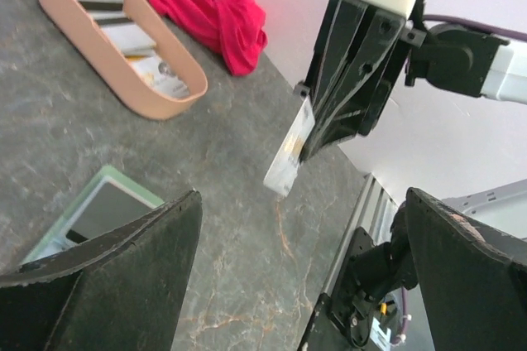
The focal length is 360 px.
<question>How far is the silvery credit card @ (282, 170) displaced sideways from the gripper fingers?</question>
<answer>Left: 1.3 centimeters</answer>
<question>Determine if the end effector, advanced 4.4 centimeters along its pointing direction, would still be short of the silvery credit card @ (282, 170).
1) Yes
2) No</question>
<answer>1</answer>
